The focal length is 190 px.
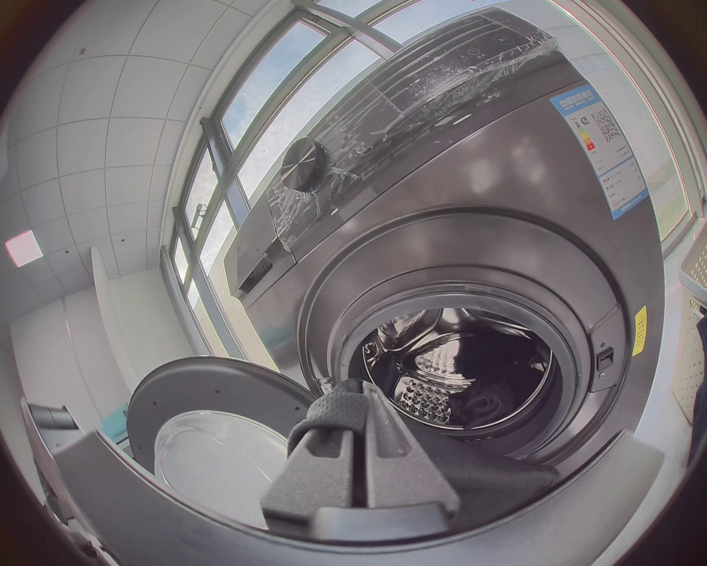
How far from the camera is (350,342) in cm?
23.6

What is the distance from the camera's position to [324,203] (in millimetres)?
187

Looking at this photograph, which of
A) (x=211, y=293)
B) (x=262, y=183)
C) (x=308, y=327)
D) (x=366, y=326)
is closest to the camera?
(x=366, y=326)

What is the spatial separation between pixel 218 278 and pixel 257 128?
170.0 cm

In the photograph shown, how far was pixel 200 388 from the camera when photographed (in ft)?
0.737

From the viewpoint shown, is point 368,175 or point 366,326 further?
point 366,326

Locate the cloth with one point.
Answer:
(479, 479)

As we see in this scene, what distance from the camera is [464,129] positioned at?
11.0cm

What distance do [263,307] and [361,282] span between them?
7.64 inches

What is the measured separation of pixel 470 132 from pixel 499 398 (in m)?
0.386

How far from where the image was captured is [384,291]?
20.1 centimetres

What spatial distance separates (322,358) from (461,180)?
0.287 m

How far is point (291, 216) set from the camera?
0.684ft

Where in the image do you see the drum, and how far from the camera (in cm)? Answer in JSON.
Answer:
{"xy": [457, 369], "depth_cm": 47.4}

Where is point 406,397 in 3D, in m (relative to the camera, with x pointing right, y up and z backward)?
(0.146, -0.319, -0.475)

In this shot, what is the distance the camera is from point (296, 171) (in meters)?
0.180

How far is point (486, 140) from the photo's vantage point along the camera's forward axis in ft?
0.347

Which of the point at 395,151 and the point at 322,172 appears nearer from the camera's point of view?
the point at 395,151

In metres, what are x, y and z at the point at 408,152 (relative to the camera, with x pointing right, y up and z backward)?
(0.045, 0.108, -0.136)
